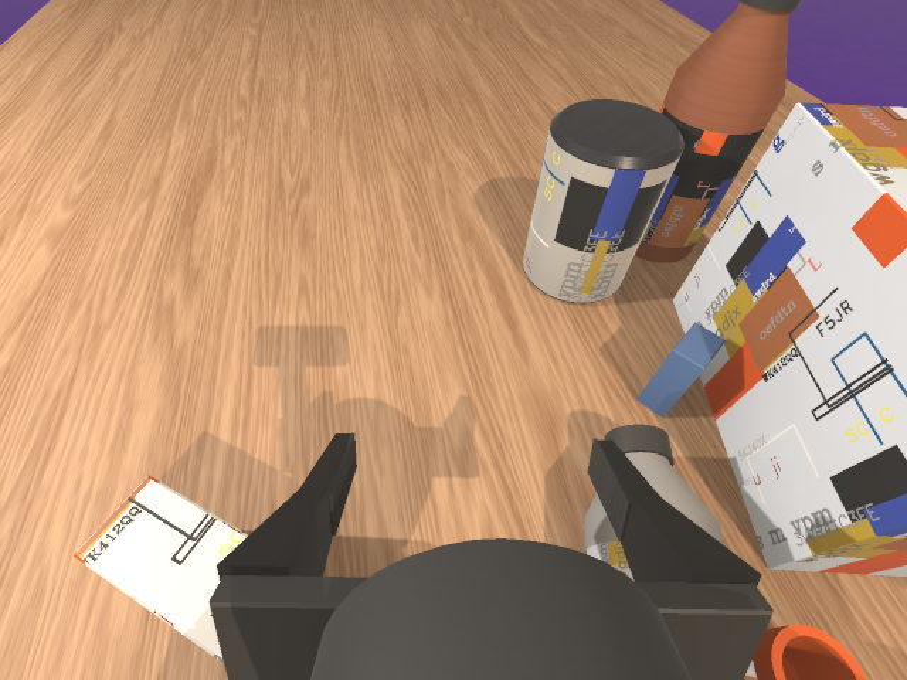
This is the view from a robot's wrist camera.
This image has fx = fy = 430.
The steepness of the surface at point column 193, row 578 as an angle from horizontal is 0°.
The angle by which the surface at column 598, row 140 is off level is 0°.
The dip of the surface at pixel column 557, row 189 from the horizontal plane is 90°.
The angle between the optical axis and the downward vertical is 38°.
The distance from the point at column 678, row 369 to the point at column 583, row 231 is 0.094 m.
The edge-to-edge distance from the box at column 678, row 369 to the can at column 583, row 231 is 0.064 m.
